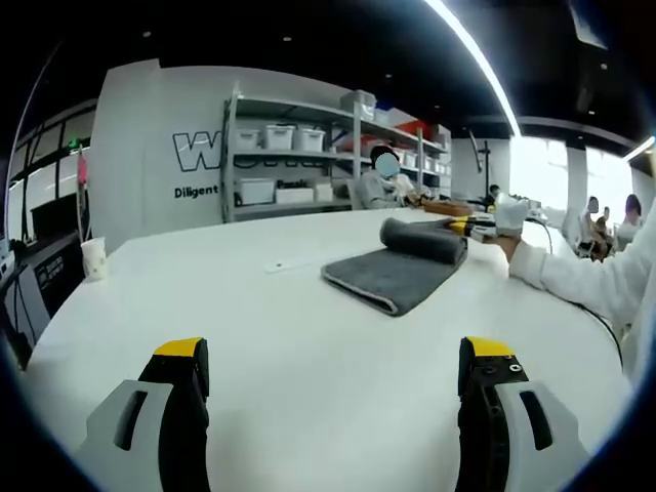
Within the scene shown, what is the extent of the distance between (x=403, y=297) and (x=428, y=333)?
66 millimetres

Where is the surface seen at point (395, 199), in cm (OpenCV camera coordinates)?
(53.5, -39.6, 178.3)

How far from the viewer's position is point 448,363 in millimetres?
159

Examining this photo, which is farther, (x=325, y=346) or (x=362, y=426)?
(x=325, y=346)

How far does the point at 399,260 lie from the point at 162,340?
404 millimetres

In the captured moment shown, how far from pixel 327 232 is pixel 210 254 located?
370mm

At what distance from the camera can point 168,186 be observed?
1830mm

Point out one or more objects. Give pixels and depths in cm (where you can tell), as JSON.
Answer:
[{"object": "grey folded towel", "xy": [395, 272], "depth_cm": 34.8}, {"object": "hump", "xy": [422, 239], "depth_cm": 41.4}, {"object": "paper cup", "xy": [94, 260]}, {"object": "seated person", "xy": [384, 181], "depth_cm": 179.2}, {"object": "white table", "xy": [297, 328], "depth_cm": 22.5}, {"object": "small flat tag", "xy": [279, 267], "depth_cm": 40.2}]

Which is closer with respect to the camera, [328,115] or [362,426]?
[362,426]

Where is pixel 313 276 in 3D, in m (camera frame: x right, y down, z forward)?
(-0.033, 0.051, 0.363)

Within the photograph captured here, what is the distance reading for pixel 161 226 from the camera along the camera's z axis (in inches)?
73.60

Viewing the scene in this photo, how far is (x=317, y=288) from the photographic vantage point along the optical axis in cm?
32.1

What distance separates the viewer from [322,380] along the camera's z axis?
0.153 metres

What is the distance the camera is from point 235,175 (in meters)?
2.300

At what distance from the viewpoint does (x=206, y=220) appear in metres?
2.214

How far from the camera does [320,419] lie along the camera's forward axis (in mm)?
115

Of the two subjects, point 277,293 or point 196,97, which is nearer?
point 277,293

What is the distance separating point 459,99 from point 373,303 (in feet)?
15.091
